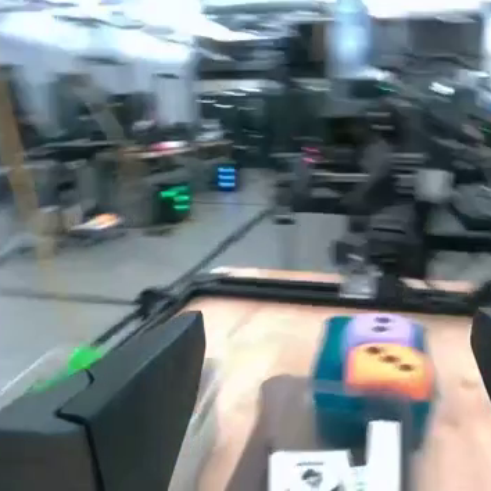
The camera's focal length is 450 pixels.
How far ahead along the tool axis is the purple die located at (375,329) from the TCP? Measure in centimeters.
37.8
How far is the blue bin located at (343,412) from the end of the gripper fingers? Measure in centimeters.
35.8
For the tool to point directly at the purple die located at (375,329), does it move up or down in the camera picture?
down
What vertical correction in the tool frame aligns the tool tip with the orange die located at (387,366)? Measure in centimeters. Use signs: + is down.
21.4
what is distance of the orange die located at (387,366) to the camera
Measure in centimeters.
45.4
